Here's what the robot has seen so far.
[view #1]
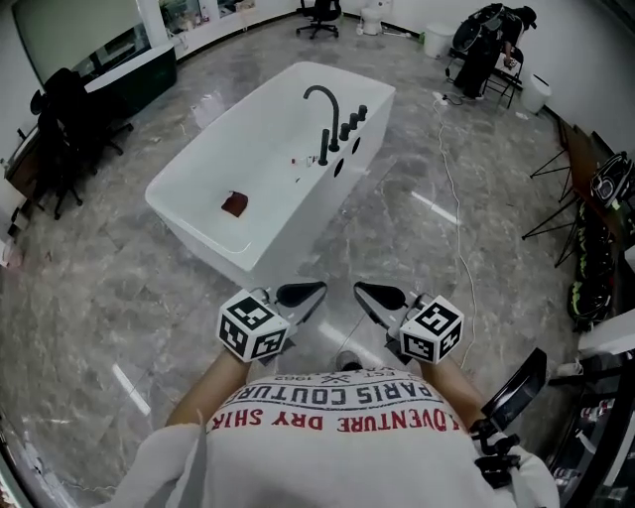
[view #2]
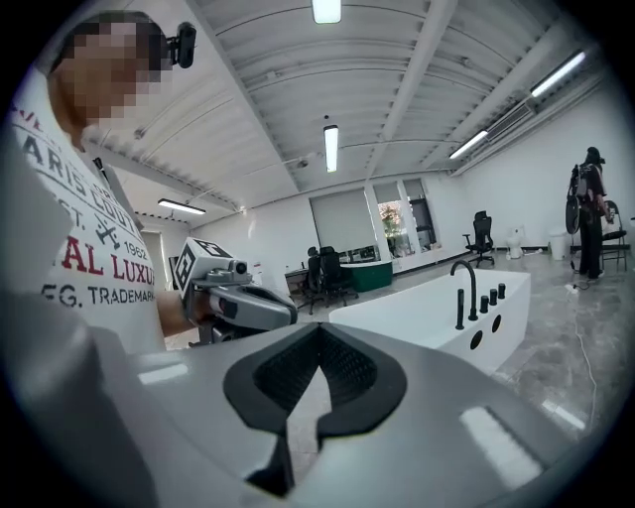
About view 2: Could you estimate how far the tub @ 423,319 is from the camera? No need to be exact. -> Approximately 111 centimeters
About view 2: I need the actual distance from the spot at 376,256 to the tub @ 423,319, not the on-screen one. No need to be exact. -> Approximately 302 centimeters
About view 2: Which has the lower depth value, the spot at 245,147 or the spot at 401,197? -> The spot at 245,147
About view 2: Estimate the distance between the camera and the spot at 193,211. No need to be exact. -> Approximately 270 centimeters
